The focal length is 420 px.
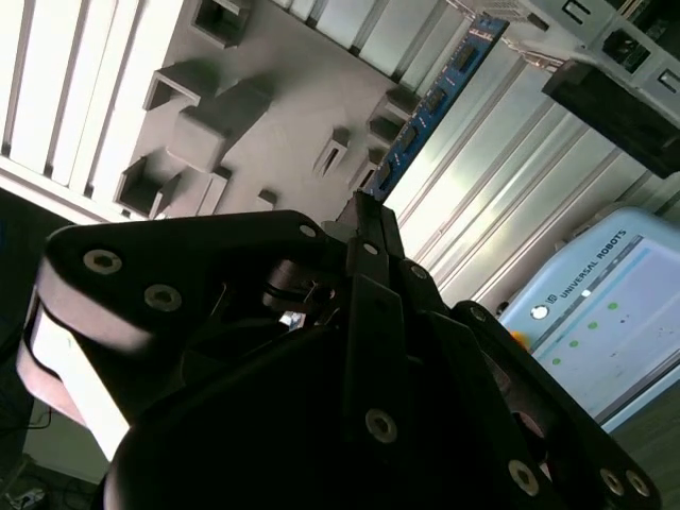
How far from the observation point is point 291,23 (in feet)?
1.053

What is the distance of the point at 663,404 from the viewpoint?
1.726 metres

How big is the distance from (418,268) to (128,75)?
1.103ft

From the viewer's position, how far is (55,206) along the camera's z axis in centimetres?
42.2

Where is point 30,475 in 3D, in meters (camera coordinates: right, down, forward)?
(-1.548, 1.124, 2.090)

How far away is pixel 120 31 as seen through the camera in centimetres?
33.5

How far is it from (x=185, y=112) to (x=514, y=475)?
0.222 meters

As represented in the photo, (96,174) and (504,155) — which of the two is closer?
(504,155)

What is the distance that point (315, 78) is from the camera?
0.340m

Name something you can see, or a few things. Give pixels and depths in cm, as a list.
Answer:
- ram (436, 96): 16.6 cm

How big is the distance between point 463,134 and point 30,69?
0.375 meters

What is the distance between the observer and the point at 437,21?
0.320m

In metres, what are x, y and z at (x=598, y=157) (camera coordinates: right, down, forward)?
(0.228, -0.082, 0.365)

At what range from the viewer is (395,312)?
0.097 m

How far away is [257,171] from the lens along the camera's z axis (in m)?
0.384

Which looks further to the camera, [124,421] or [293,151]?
[293,151]

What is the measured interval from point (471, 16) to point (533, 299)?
0.822 feet

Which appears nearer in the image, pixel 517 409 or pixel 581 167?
pixel 517 409
